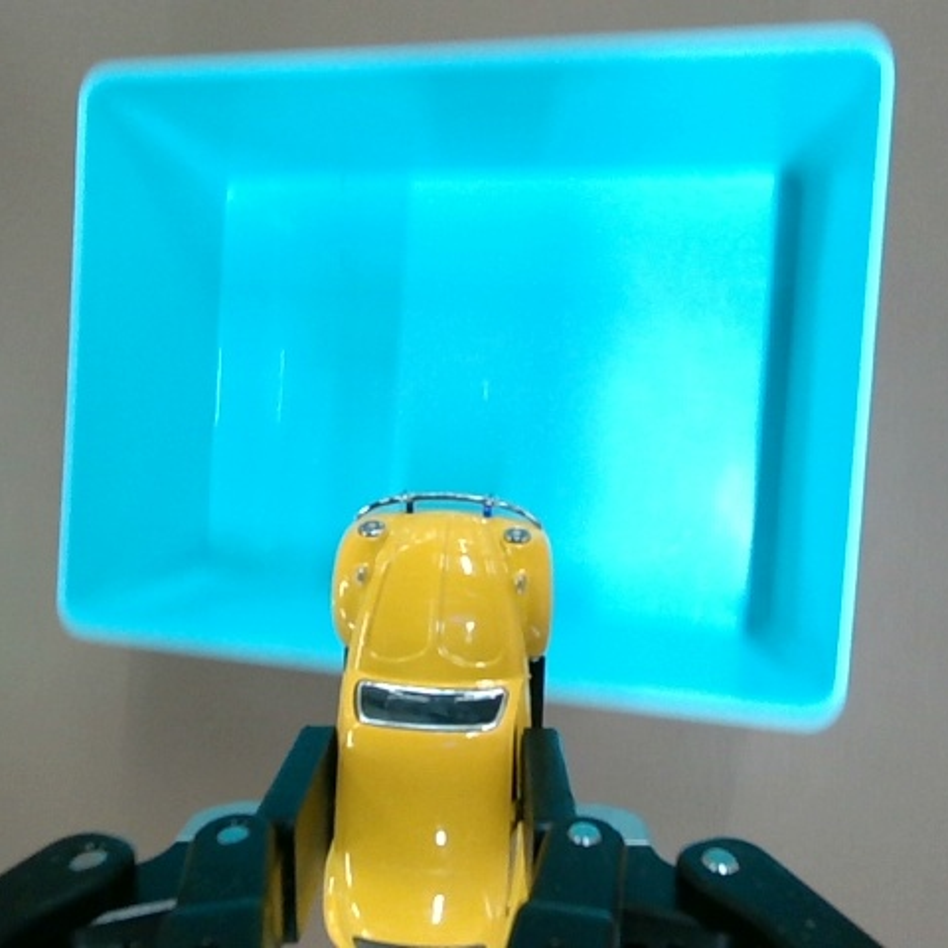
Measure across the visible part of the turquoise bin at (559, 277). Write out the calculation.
Real size ≈ 31.9 cm
Opposite edges: (71, 337), (870, 379)
Apparent size = √((870 − 71)² + (379 − 337)²) = 800 px
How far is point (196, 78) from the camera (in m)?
0.306
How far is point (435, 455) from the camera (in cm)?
38.3
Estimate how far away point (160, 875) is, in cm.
11.3
